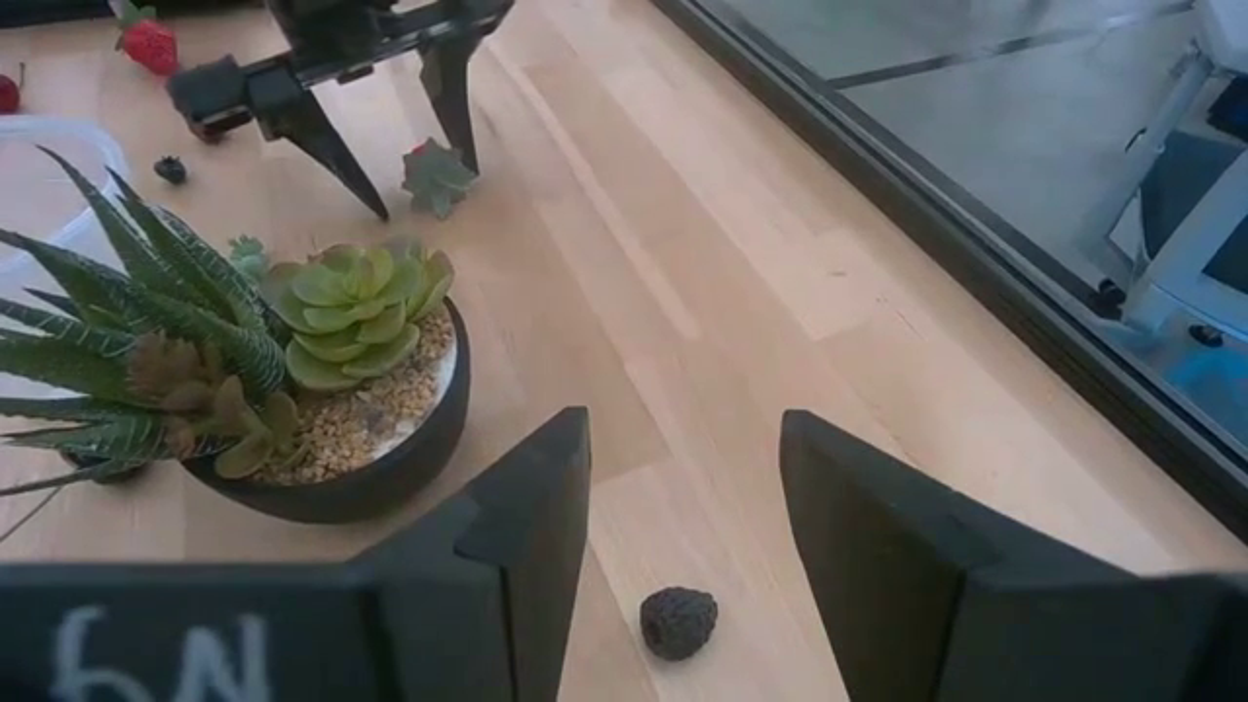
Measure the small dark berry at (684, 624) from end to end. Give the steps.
True size ≈ 2.5 cm
Edge pixels: (640, 624), (714, 624)
Size in the image = 714 - 640 = 74 px
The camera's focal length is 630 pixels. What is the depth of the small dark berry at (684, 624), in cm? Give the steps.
Depth = focal length · true size / size in the image = 630 · 2.5 / 74 = 21.3 cm
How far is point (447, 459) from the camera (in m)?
0.238
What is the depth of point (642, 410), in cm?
28.3
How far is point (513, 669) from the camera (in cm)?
6.8
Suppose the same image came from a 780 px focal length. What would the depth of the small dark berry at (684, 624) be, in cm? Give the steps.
Depth = focal length · true size / size in the image = 780 · 2.5 / 74 = 26.4 cm
